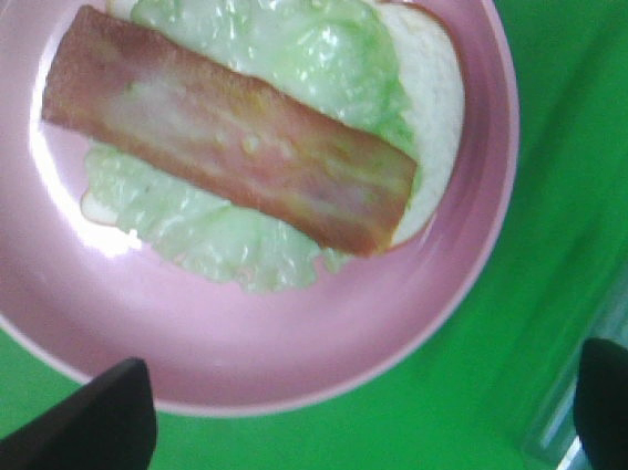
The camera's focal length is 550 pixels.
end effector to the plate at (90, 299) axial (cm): 9.8
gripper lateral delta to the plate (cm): 10.2 left
